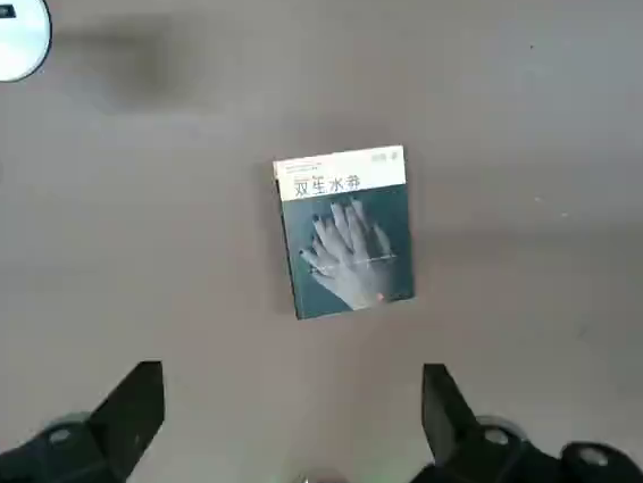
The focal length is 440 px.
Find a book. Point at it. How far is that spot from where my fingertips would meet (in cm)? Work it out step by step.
Where the fingertips would meet: pixel (295, 369), depth ≈ 15.6 cm
Book: pixel (345, 223), depth ≈ 57.1 cm
Forward = object depth − fingertip depth = 57.1 − 15.6 = 41.5 cm
Right of the fingertips ≈ 4.3 cm
Down from the fingertips ≈ -5.5 cm
Straight-line distance = √(forward² + right² + down²) = √(41.5² + 4.3² + (-5.5)²) = 42.1 cm
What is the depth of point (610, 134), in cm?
56.4
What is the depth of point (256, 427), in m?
0.673
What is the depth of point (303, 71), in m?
0.557
